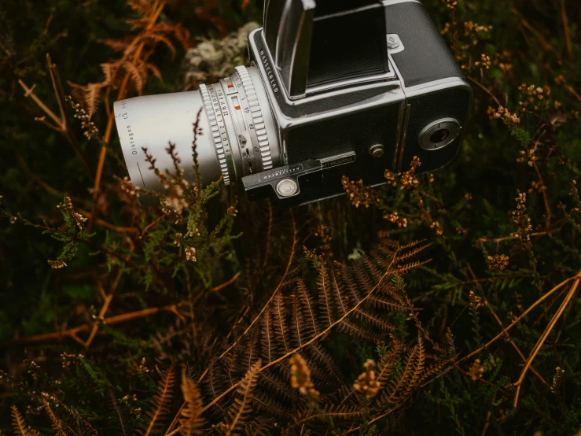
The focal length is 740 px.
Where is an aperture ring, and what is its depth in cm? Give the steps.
Location: (256, 117)
Edge pixels: (243, 67), (270, 168)
Size in the image = √((270 - 243)² + (168 - 67)²) = 105 px
True size ≈ 6.6 cm
Depth = focal length · true size / size in the image = 740 · 6.6 / 105 = 46.5 cm
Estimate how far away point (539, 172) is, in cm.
52.1
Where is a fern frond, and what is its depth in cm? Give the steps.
Location: (405, 378)
Edge pixels: (384, 406), (423, 344)
Size in the image = √((423 - 384)² + (406 - 344)²) = 73 px
True size ≈ 4.0 cm
Depth = focal length · true size / size in the image = 740 · 4.0 / 73 = 40.5 cm
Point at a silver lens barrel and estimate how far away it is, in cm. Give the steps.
Location: (219, 136)
Edge pixels: (120, 139), (273, 123)
Size in the image = √((273 - 120)² + (139 - 123)²) = 154 px
True size ≈ 9.7 cm
Depth = focal length · true size / size in the image = 740 · 9.7 / 154 = 46.6 cm
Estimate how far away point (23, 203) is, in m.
0.598
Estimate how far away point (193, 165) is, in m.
0.465
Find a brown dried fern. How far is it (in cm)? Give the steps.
Location: (243, 400)
Edge pixels: (229, 435), (259, 359)
Size in the image = √((259 - 229)² + (435 - 359)²) = 82 px
True size ≈ 4.2 cm
Depth = focal length · true size / size in the image = 740 · 4.2 / 82 = 37.9 cm
